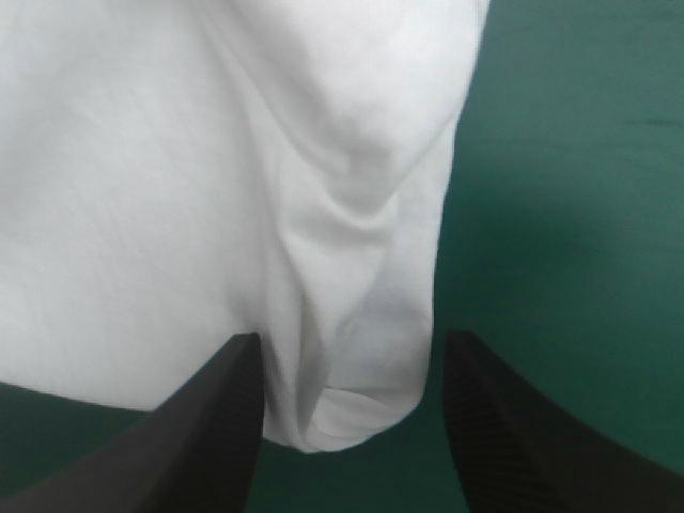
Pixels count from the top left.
- How much distance separates the camera from the spot at pixel (580, 155)?
Options: 0.12 meters | 0.07 meters
- 0.12 meters
- How much distance separates the camera from the spot at pixel (59, 170)?
Options: 0.07 meters | 0.13 meters | 0.09 meters | 0.18 meters
- 0.13 meters
- How much distance separates the camera from the spot at pixel (84, 155)?
Options: 0.22 meters | 0.08 meters | 0.13 meters
- 0.13 meters
- How much distance separates the camera from the spot at pixel (177, 51)?
Options: 0.12 meters | 0.20 meters | 0.07 meters
- 0.12 meters
- How much distance separates the camera from the spot at pixel (570, 142)?
Options: 0.07 meters | 0.21 meters | 0.12 meters | 0.37 meters
- 0.12 meters
- How much distance separates the camera from the spot at pixel (563, 218)?
Options: 0.06 meters | 0.03 meters | 0.12 meters
- 0.12 meters
